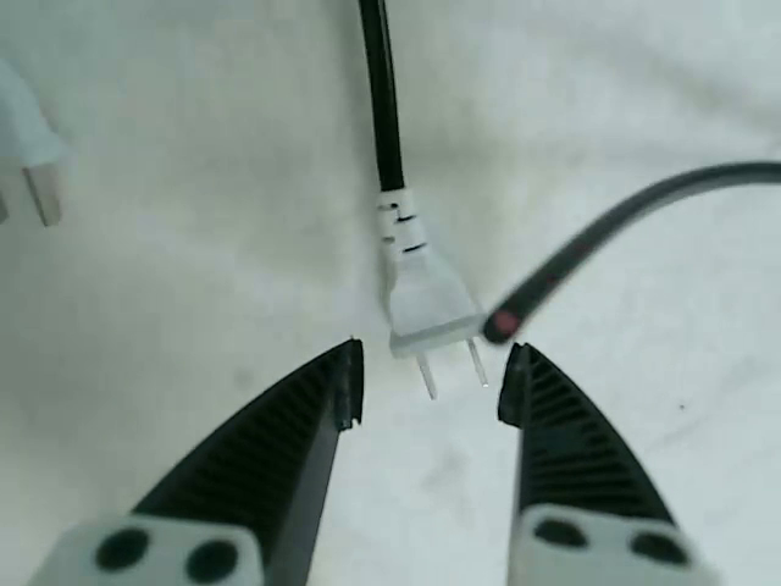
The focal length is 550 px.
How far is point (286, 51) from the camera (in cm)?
12.1
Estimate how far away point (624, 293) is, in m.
0.141
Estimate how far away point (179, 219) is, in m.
0.136
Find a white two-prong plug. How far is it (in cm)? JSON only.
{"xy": [432, 308], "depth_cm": 14.3}
